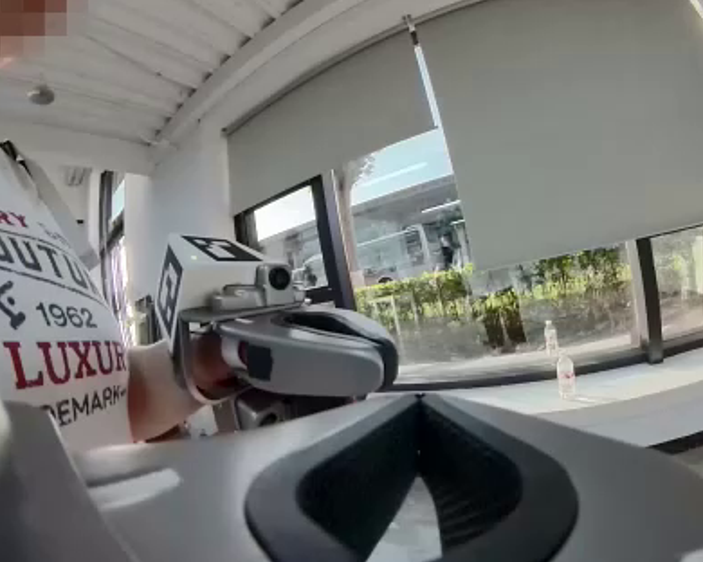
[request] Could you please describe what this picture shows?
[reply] A person in a printed top is beside a gripper device with a camera and black-and-white markers, in a room with partly lowered blinds and windows looking out onto greenery.
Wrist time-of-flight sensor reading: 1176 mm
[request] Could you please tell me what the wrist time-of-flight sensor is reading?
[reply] The wrist time-of-flight sensor is reading 1176 mm.
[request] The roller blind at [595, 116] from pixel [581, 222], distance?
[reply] Close to 50.7 cm.
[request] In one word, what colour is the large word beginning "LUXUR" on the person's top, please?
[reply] Red
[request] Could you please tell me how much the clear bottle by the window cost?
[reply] I'm sorry, but I can't tell its price from the photo.
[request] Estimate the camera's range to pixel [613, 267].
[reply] Estimated at 88.1 cm.
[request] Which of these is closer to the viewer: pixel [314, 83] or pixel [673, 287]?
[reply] That's pixel [673, 287].
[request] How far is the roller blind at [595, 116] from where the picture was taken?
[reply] 74.5 cm from the camera.
